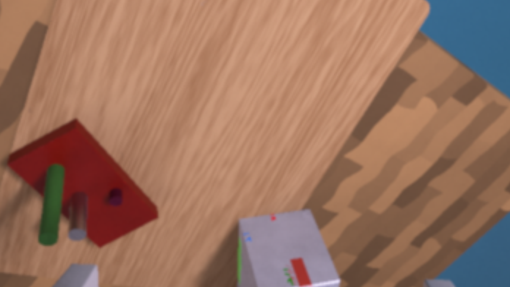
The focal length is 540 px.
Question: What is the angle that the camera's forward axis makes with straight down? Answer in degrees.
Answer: 40

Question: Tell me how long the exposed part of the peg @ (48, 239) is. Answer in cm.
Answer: 6

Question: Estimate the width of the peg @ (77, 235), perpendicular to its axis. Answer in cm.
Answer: 1

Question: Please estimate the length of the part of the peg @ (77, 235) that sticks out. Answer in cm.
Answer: 3

